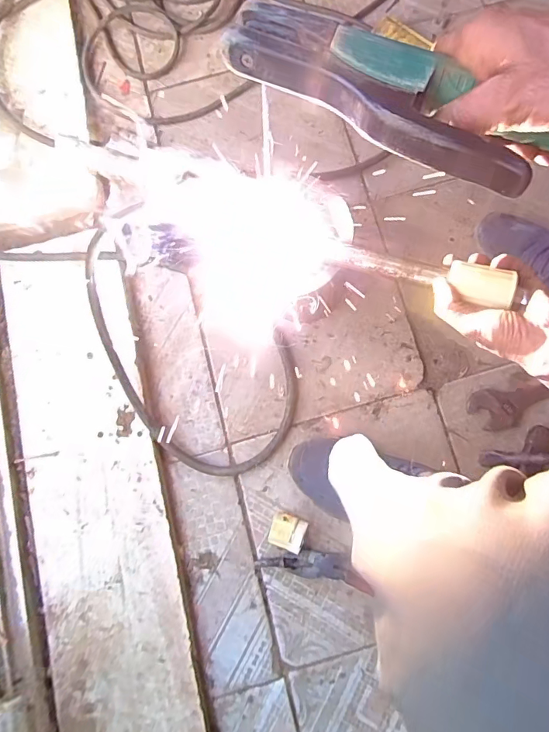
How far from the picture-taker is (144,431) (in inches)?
26.50

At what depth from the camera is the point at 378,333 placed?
65.0 centimetres

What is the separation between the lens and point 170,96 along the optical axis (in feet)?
2.43

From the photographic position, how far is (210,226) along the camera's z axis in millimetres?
695

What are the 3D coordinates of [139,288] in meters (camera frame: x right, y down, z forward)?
(-0.193, -0.120, 0.702)

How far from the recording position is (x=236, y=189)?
2.252ft

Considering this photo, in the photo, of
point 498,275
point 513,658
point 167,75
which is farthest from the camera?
point 167,75

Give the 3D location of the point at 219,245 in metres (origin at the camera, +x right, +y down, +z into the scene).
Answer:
(-0.079, -0.188, 0.694)

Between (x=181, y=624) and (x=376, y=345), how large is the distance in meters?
0.44

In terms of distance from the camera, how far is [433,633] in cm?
15.8

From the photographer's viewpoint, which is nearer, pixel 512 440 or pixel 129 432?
pixel 512 440

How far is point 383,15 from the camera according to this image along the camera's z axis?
0.68 m

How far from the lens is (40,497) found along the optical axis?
26.67 inches

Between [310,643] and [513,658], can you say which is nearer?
[513,658]

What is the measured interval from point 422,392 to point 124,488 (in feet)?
1.40

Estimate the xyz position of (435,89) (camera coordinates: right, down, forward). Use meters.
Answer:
(0.100, -0.171, 0.255)

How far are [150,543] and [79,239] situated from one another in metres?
0.45

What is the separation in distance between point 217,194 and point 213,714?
684 mm

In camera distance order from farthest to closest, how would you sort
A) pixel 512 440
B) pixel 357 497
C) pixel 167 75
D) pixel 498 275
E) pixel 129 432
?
pixel 167 75 → pixel 129 432 → pixel 512 440 → pixel 498 275 → pixel 357 497

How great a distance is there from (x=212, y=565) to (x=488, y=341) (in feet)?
1.52

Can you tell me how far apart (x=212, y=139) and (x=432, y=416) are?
54.5 cm

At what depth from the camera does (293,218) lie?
68.4 cm

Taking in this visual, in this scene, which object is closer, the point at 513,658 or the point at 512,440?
the point at 513,658
